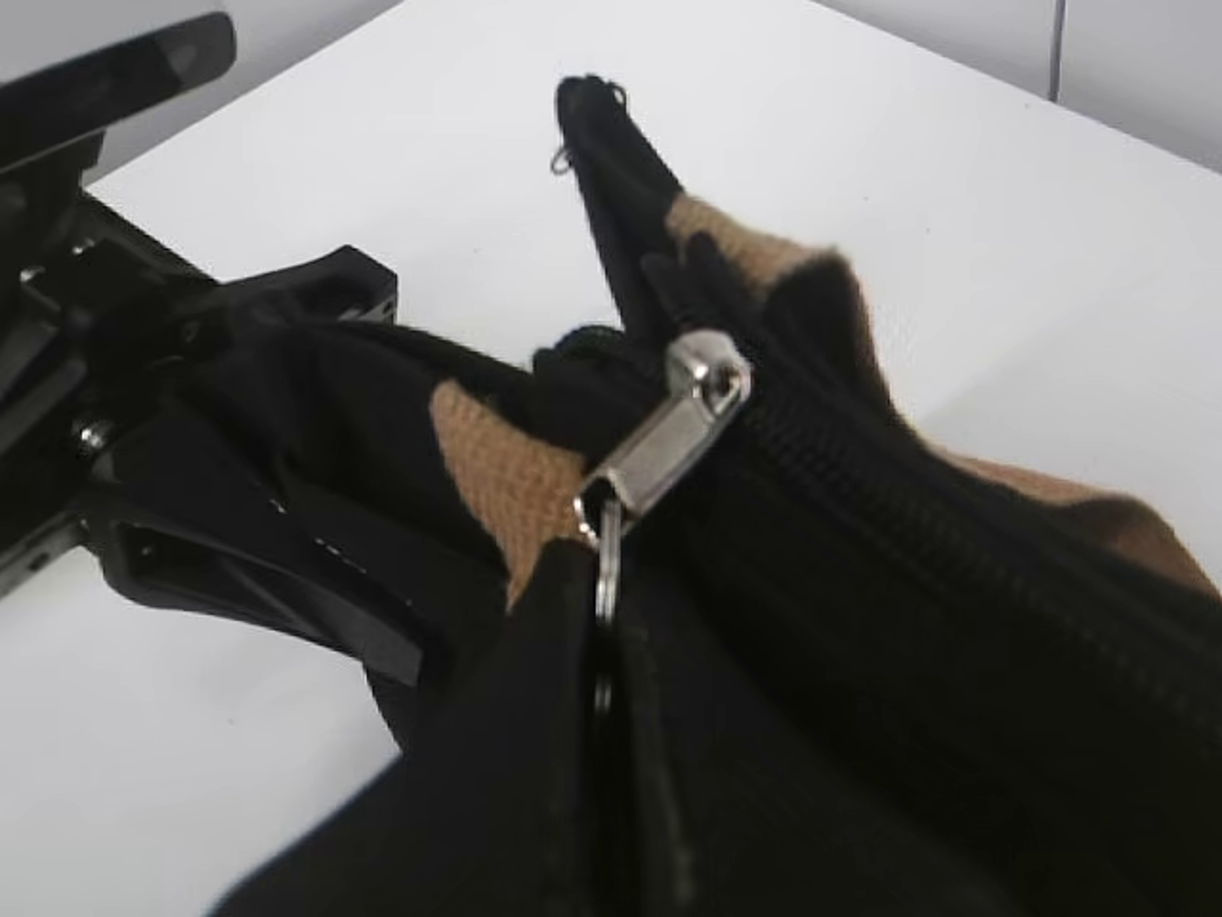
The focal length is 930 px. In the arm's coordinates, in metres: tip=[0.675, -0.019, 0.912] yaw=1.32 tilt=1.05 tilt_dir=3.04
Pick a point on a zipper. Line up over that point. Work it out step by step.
Zipper: pixel (671, 446)
Where the gripper would land: (754, 866)
Error right in the image: about 0.013 m, ignoring height (the point only appears left of the landing spot because of the viewpoint)
Error up in the image: about 0.009 m
Image right, in the arm's axes = (cos(yaw), sin(yaw)) = (cos(1.32), sin(1.32)) = (0.248, 0.969)
Image up, in the arm's axes = (-sin(yaw), cos(yaw)) = (-0.969, 0.248)
Move = error right * image right + error up * image up = 0.013 * (0.248, 0.969) + 0.009 * (-0.969, 0.248) = (-0.005, 0.015) m
New position = tip + move = (0.675, -0.019) + (-0.005, 0.015) = (0.670, -0.004) m
Length of the move = sqrt((-0.005)^2 + 0.015^2) = 0.016 m
Lined up to begin with (within 0.02 m)? 0.016 < 0.02, so yes
